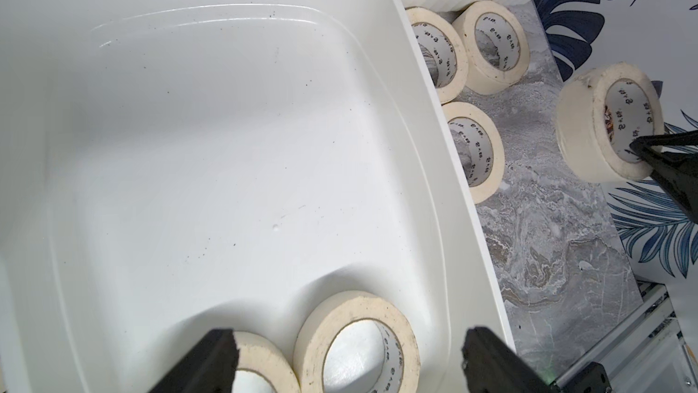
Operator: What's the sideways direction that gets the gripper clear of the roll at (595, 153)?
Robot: Left
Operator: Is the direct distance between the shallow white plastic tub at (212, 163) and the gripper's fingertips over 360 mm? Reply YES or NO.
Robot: NO
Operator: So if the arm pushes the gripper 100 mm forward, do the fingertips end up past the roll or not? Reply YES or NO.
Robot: NO
